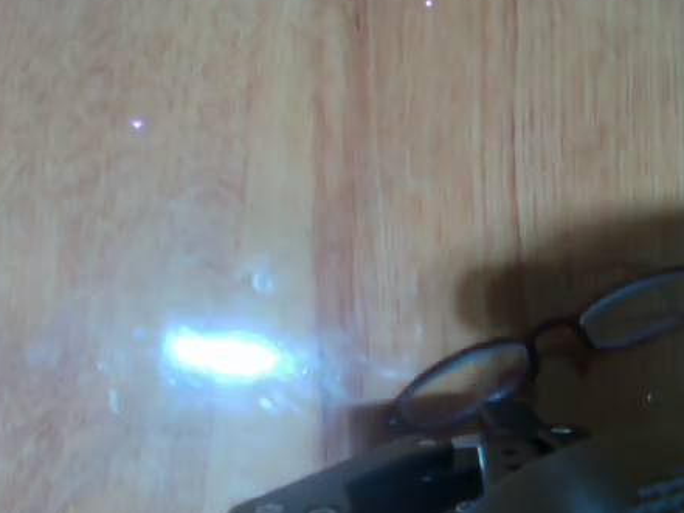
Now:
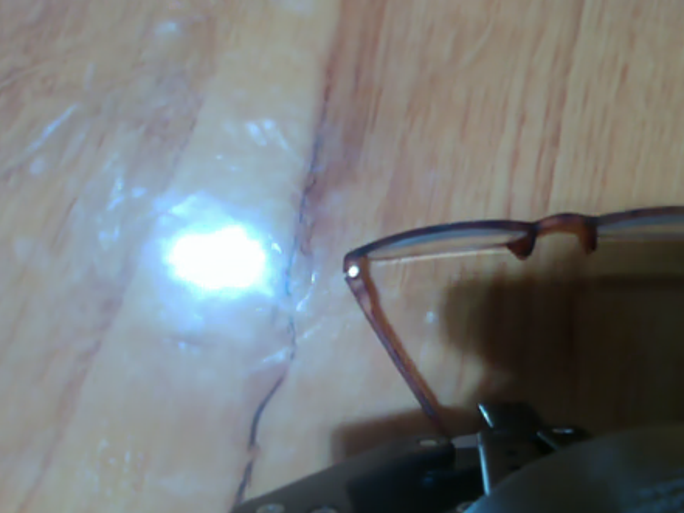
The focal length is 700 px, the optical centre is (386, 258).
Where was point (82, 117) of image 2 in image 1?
[117, 441]
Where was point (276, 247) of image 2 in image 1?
hidden
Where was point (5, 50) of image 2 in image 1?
[36, 403]
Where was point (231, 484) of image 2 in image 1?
out of view
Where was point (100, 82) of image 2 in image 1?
[124, 407]
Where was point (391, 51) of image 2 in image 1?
[365, 303]
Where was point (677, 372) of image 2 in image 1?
out of view
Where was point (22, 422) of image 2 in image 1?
out of view
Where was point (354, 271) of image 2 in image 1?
hidden
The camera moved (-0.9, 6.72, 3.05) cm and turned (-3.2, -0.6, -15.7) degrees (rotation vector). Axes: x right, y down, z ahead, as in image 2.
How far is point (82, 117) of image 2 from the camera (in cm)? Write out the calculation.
Match in image 1: (117, 441)
Lens distortion: small
Without the rotation = (117, 441) rotated by (3.2, 0.6, 15.7) degrees = (94, 323)
Disparity in y = 323 - 117 = 206 px
Pixels from centre = 323 - 258 = 65 px
Depth = (focal length * move down - pixels from centre * move ahead) / disparity = (700 * 6.72 - 65 * 3.05) / 206 = (4704 - 198.25) / 206 = 4505.75 / 206 = 21.9 cm
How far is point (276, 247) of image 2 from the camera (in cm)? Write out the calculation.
Match in image 1: hidden, so can't triangulate
Depth: about 22.3 cm
